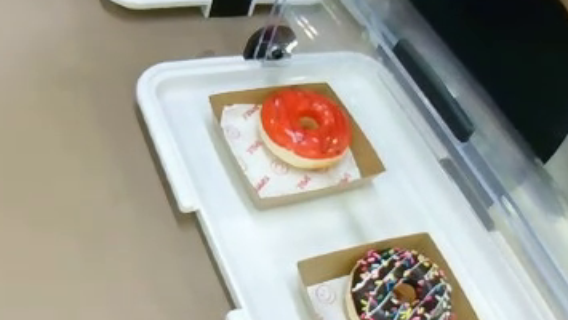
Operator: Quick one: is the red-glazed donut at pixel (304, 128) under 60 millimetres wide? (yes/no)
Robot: No.
